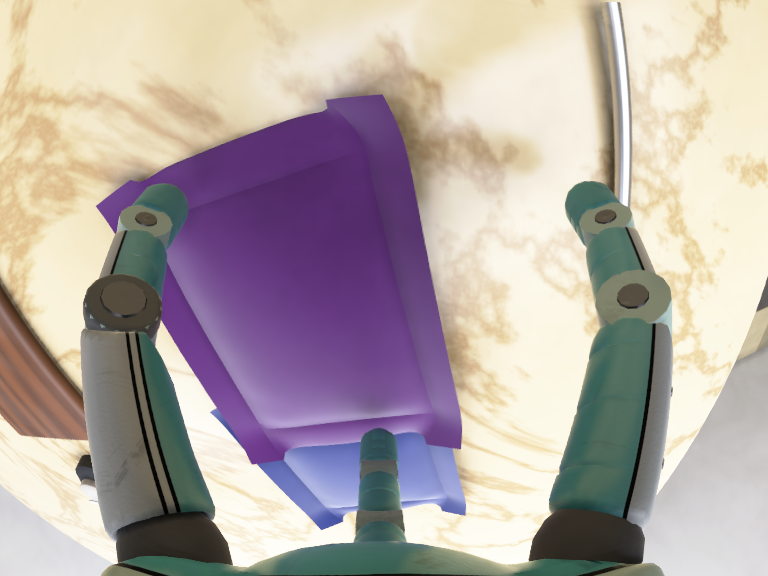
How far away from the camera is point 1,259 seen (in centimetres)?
15.8

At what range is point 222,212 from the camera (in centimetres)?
14.3

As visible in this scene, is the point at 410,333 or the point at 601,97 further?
the point at 410,333

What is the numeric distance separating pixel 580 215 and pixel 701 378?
247 millimetres

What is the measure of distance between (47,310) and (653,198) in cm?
35.9

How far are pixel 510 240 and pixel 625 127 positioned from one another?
70mm

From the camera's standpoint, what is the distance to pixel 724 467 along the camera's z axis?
100.8 centimetres

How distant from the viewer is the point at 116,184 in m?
0.139

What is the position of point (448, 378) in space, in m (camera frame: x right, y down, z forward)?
(0.030, 0.043, 0.173)

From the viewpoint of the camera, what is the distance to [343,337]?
0.534 ft

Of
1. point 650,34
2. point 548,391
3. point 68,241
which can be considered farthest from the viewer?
point 548,391

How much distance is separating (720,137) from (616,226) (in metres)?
0.126

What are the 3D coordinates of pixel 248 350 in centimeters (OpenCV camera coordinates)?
(-6.5, 3.0, 17.1)

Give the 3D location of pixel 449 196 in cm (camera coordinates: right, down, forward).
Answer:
(2.6, -3.7, 14.7)

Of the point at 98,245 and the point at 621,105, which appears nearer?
the point at 621,105

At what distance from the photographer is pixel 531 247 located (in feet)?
0.525

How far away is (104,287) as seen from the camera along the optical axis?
0.210ft

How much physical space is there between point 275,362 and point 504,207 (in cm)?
12.5

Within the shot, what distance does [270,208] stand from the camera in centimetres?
14.0

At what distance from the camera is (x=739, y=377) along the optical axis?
129.1 centimetres

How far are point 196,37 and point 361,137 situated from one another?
0.078 metres

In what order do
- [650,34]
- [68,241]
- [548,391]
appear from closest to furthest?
[650,34], [68,241], [548,391]

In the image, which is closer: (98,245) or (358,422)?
(98,245)
